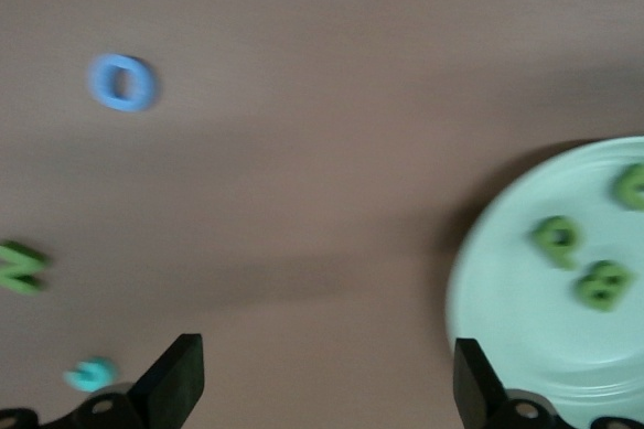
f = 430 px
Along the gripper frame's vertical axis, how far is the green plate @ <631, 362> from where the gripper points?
5.7 cm down.
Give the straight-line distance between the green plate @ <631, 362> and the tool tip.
About 22.8 cm.
